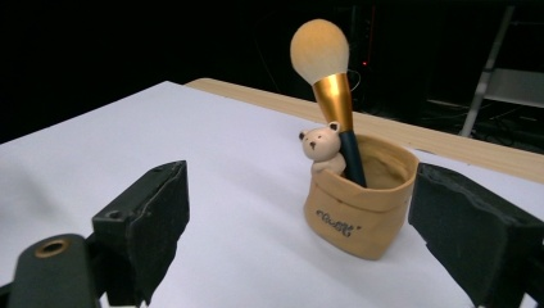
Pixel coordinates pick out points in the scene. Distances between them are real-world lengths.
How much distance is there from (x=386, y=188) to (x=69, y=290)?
23.8cm

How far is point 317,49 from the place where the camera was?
0.743 feet

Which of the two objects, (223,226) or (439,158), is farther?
(439,158)

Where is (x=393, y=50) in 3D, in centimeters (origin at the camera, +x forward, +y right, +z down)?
(148.9, 65.2, -55.3)

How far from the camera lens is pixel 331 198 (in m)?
0.208

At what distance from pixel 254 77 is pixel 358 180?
1351 millimetres

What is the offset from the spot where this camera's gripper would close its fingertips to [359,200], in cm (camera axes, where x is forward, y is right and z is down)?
(8.0, 5.2, 2.6)

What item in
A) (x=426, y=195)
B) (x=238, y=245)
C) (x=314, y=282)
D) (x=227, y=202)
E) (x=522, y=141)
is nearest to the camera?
(x=426, y=195)

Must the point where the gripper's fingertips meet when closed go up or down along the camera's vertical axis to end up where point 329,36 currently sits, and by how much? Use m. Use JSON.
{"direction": "up", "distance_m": 0.102}

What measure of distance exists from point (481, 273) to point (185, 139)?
0.394 metres

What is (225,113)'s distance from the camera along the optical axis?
1.558 feet

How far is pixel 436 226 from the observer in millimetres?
82

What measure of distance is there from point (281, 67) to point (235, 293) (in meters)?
1.369

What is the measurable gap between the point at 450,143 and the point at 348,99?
24.5 centimetres

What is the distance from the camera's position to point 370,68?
1716mm

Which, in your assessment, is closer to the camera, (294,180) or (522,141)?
(294,180)

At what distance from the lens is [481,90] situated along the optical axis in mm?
1268

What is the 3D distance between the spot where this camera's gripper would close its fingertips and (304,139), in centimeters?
9.8

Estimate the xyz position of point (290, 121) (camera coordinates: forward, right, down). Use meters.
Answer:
(0.431, 0.029, -0.050)

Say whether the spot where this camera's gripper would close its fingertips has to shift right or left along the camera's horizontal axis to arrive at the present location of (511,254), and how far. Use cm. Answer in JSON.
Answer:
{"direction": "right", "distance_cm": 4.4}

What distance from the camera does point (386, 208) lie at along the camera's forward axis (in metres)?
0.191

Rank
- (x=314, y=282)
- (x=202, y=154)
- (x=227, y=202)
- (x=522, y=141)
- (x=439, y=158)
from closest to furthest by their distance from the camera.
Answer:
(x=314, y=282) < (x=227, y=202) < (x=439, y=158) < (x=202, y=154) < (x=522, y=141)

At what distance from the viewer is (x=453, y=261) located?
7.6 cm

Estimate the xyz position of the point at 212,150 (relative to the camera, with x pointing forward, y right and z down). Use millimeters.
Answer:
(383, -81, -4)

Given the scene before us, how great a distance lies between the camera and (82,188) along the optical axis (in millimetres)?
340

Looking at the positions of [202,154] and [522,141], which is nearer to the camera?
[202,154]
